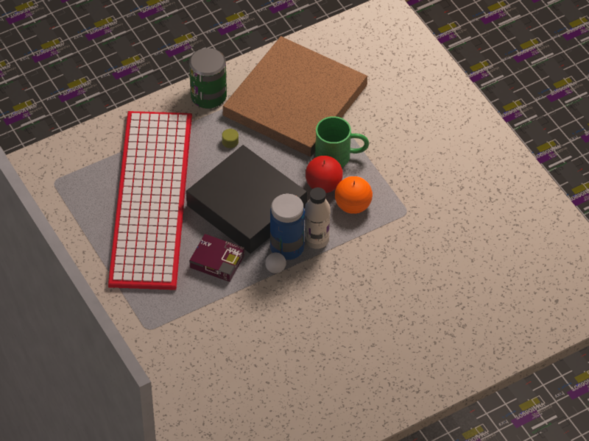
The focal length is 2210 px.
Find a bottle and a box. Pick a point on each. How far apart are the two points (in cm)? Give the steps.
Bottle: at (317, 219), depth ≈ 419.6 cm
Box: at (241, 197), depth ≈ 428.6 cm
Gap in the image plane ≈ 15.3 cm
Depth gap = 428.6 − 419.6 = 9.0 cm
Distance = √(gap in the image plane² + depth gap²) = √(15.3² + 9.0²) = 17.8 cm
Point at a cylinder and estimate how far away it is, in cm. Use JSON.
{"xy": [230, 138], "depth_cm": 440.7}
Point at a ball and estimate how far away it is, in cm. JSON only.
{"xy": [275, 262], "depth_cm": 420.5}
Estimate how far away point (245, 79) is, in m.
4.494
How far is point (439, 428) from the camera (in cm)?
511.8
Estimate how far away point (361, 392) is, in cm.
407.1
